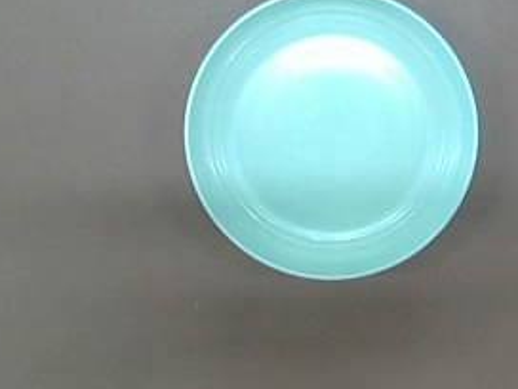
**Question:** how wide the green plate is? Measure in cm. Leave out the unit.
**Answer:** 19.5

